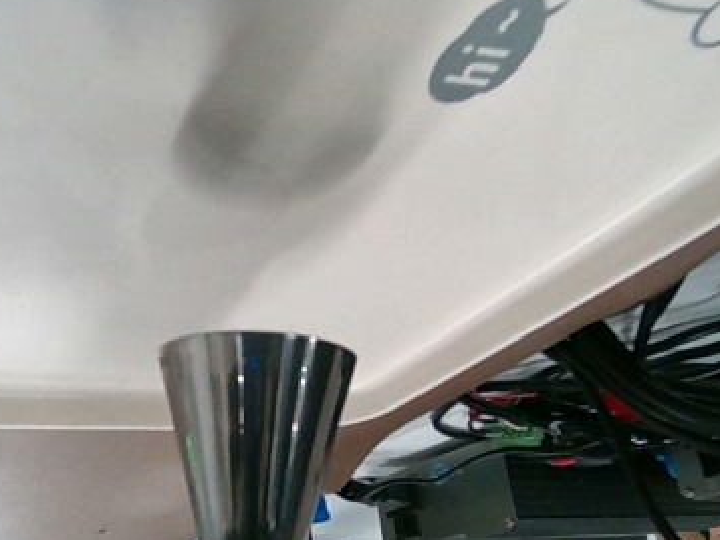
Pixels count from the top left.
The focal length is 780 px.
the shiny metal cone-shaped cup @ <255, 446> camera range - 13.8 centimetres
the spot at pixel <483, 295> distance from the shiny metal cone-shaped cup @ <255, 446> - 12.5 centimetres
proximity winner the spot at pixel <446, 313> vs the spot at pixel <226, 383> - the spot at pixel <226, 383>
estimated 3D distance, the spot at pixel <226, 383> to the spot at pixel <446, 313> - 13.0 centimetres
